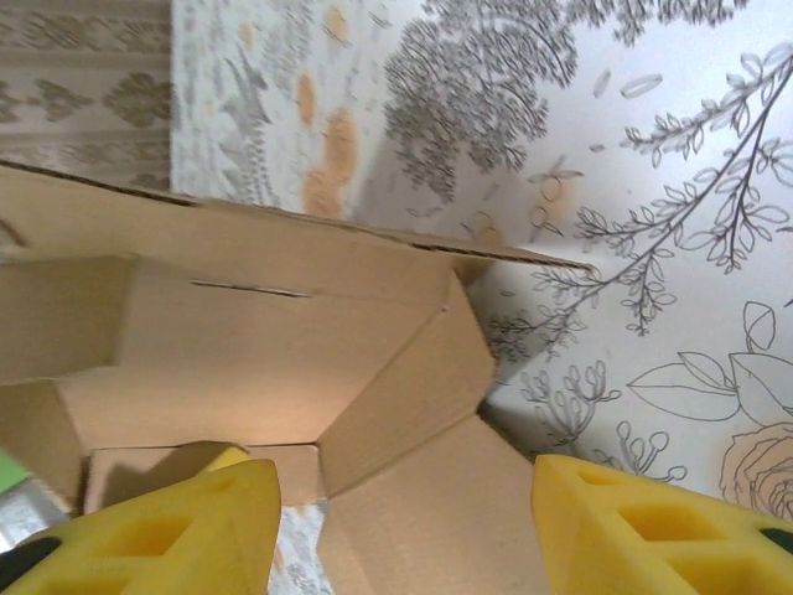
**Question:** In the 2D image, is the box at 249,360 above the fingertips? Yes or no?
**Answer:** yes

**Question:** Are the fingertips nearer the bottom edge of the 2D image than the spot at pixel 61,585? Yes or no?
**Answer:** no

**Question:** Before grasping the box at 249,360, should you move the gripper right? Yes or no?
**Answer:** no

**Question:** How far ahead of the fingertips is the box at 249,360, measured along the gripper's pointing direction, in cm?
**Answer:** 10.2 centimeters

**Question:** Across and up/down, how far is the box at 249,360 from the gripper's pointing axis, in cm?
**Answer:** left by 6.3 centimeters and down by 3.7 centimeters

